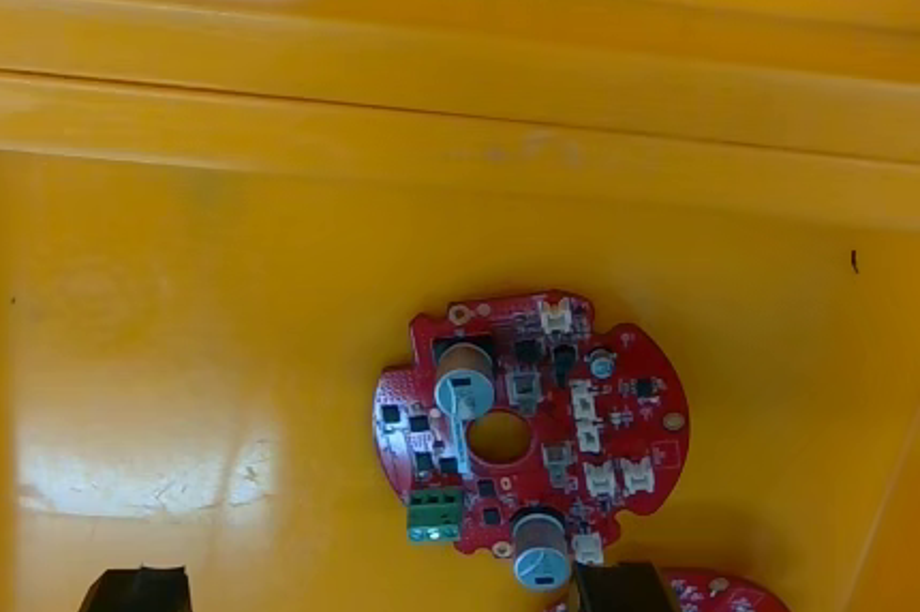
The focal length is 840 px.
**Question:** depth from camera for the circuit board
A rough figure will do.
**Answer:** 25 centimetres

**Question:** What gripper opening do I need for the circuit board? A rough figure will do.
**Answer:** 9 centimetres

